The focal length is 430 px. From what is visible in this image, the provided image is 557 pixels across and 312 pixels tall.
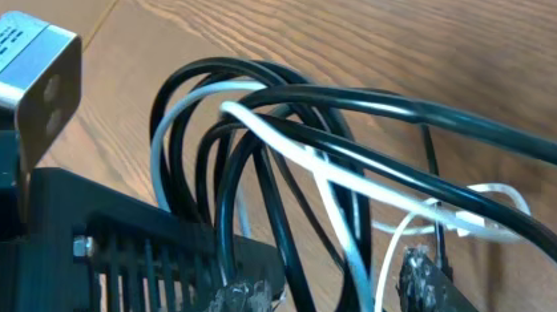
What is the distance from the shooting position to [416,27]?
338 millimetres

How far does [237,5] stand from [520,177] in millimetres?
379

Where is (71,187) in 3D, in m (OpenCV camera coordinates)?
(-0.056, 0.009, 0.124)

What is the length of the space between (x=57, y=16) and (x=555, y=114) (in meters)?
0.73

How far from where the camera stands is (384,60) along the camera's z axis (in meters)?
0.34

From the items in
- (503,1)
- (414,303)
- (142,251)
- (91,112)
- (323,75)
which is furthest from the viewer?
(91,112)

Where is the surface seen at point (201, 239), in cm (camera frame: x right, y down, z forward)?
(-2.4, 2.7, 14.2)

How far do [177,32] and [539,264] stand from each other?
49.7 cm

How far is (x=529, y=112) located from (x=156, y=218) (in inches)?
9.31

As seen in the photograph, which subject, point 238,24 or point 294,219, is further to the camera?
point 238,24

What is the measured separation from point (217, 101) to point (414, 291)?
400 mm

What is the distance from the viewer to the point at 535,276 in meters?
0.23

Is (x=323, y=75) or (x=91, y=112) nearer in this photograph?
(x=323, y=75)

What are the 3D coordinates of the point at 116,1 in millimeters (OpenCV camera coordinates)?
(-269, -259, 743)

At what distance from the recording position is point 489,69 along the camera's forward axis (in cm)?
28.5

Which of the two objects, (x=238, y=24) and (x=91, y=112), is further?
(x=91, y=112)

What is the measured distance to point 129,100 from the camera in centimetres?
58.6

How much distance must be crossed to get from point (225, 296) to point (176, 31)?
0.55m

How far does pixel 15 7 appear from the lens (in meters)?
0.68

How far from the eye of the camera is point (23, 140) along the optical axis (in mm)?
147

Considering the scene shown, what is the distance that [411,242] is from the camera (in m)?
0.28

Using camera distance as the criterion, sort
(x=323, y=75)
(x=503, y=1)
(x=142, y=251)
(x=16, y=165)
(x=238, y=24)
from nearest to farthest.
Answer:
(x=16, y=165) → (x=142, y=251) → (x=503, y=1) → (x=323, y=75) → (x=238, y=24)

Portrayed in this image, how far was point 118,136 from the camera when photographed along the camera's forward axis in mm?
569
